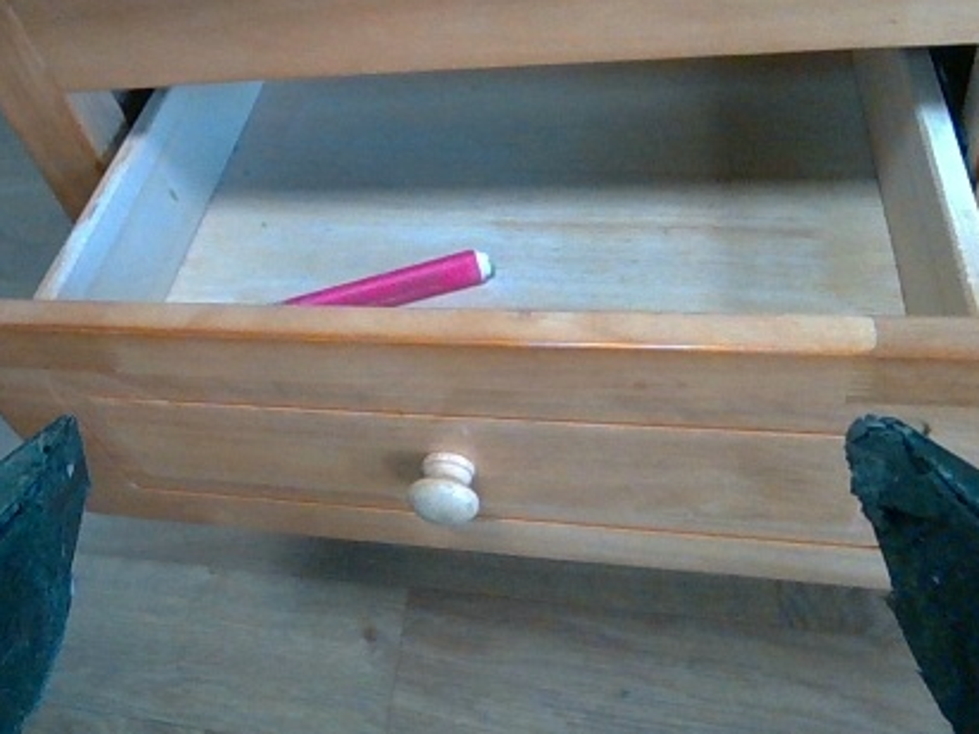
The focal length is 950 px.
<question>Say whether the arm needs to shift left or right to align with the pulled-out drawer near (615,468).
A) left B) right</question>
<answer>B</answer>
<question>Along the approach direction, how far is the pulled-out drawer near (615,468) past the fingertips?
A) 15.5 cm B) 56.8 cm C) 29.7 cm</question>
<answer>A</answer>
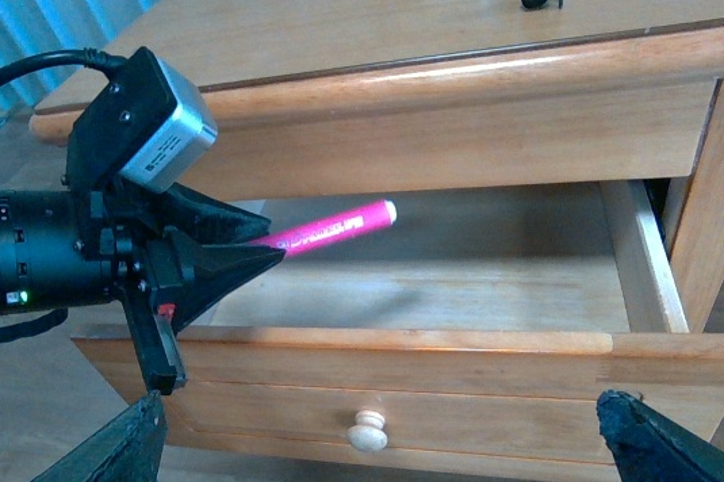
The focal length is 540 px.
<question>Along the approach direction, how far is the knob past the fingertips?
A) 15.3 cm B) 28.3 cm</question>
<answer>A</answer>
